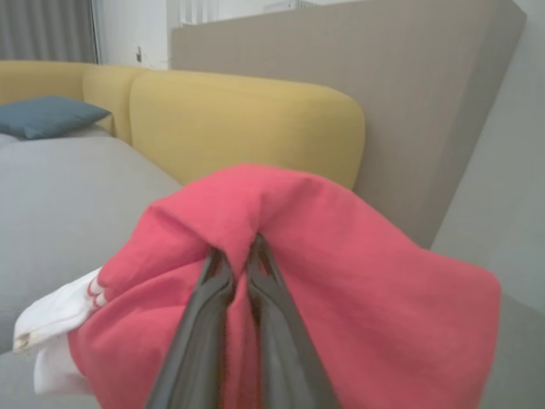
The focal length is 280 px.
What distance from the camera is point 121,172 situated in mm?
871

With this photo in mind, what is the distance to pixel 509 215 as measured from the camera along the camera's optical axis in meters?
0.81

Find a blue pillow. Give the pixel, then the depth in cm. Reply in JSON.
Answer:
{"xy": [40, 113], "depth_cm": 119.8}

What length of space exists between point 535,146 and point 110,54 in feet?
9.54

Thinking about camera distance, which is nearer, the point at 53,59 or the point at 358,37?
the point at 358,37

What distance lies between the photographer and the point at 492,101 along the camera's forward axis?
2.506ft

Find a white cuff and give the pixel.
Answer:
(57,313)

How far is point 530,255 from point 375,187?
0.45 meters

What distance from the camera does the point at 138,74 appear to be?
132.0cm

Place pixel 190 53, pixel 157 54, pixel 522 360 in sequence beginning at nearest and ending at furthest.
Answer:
pixel 522 360 → pixel 190 53 → pixel 157 54

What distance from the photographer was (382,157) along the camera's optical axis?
0.78 meters

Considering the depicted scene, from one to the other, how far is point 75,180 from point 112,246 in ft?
1.23

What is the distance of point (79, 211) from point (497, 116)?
1087mm

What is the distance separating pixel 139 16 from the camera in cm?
175.5

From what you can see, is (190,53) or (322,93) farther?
(190,53)

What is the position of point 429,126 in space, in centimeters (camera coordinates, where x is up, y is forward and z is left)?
(17.9, 68.5, -36.0)

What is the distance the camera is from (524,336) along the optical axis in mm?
439

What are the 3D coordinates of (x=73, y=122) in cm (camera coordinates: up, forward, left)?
(41.4, 127.5, 98.8)

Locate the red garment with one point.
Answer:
(329,273)

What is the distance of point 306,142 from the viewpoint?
61.9 cm
